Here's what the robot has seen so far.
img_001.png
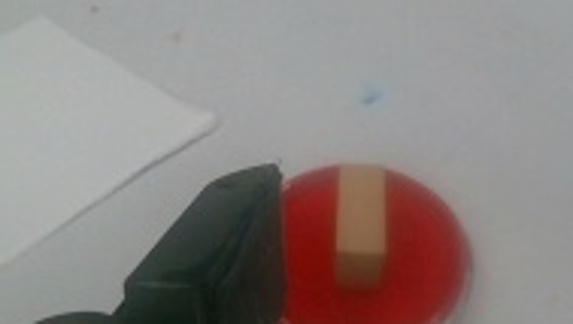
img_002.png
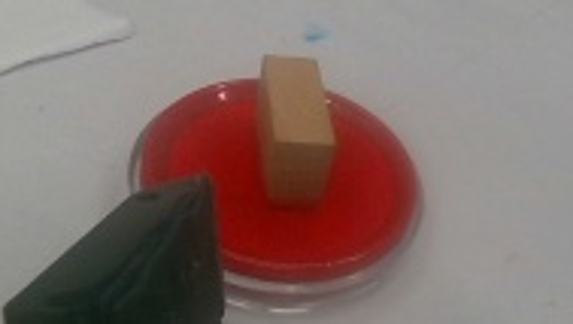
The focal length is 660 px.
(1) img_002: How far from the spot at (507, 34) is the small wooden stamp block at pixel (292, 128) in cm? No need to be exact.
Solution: roughly 17 cm
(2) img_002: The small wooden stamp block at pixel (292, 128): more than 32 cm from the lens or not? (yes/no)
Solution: No
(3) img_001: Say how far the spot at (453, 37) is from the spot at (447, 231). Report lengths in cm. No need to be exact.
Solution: Looks like 13 cm.
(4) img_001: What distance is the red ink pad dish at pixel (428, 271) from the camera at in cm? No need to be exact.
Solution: 22 cm, roughly.
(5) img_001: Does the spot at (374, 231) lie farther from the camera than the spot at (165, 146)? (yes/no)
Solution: No
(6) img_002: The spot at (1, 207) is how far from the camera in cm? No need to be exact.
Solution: The depth is 18 cm.
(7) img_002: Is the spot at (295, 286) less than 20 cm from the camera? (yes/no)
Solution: Yes
